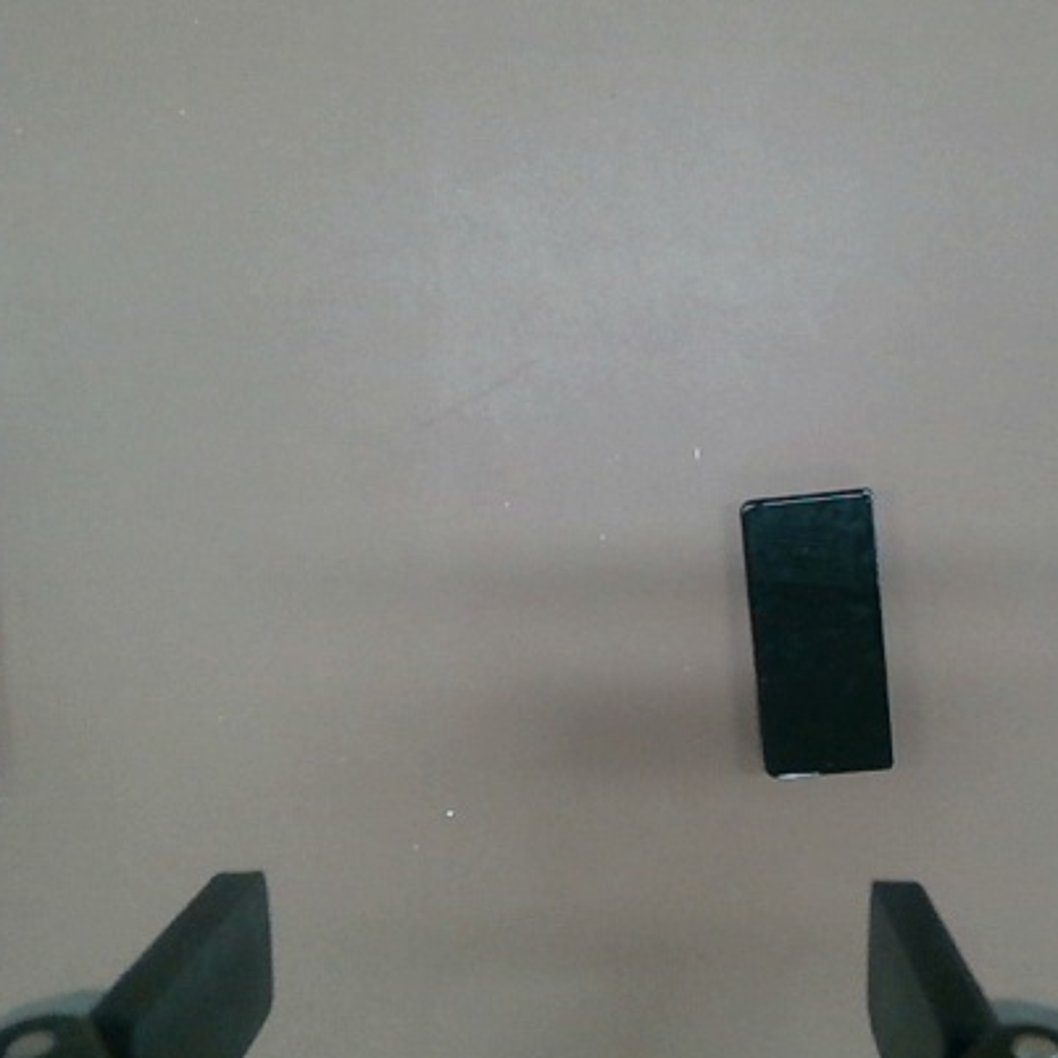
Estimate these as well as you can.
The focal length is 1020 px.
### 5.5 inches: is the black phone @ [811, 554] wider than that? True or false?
False

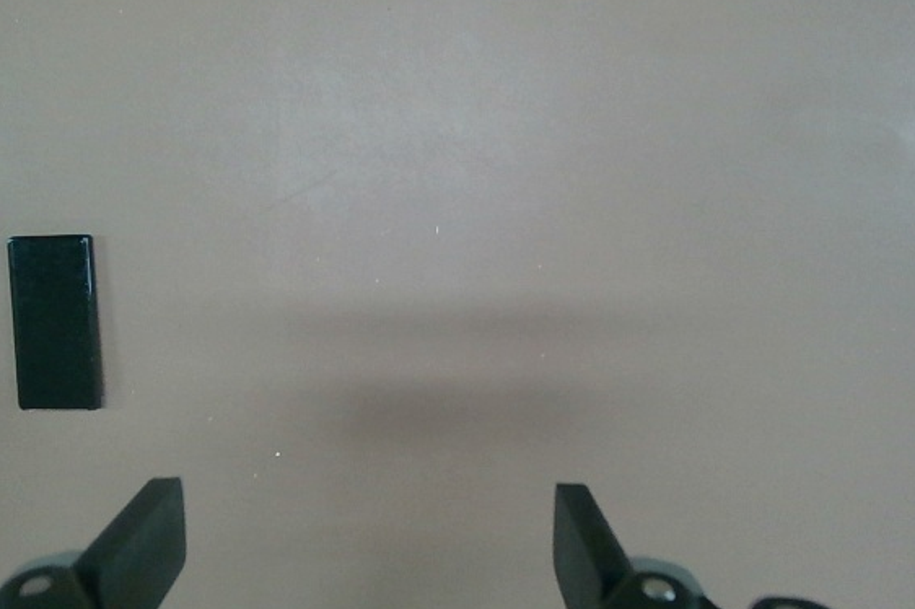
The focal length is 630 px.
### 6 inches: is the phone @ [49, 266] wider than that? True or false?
False

